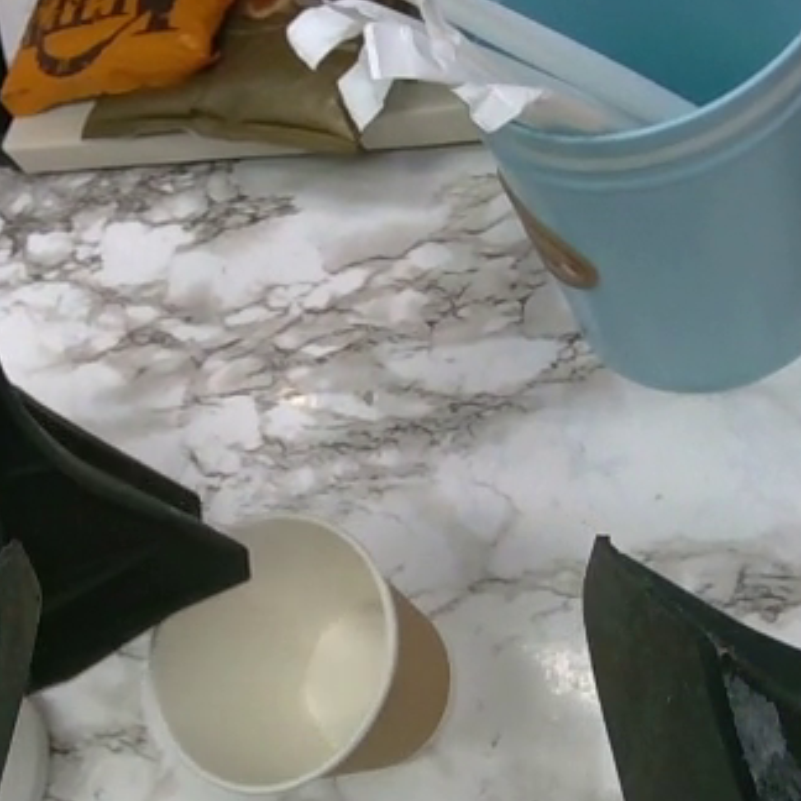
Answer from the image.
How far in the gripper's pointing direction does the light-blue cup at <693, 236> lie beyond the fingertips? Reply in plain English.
Around 5.7 inches forward.

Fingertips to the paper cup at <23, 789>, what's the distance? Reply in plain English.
12.7 inches away.

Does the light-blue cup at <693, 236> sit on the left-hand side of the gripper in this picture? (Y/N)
N.

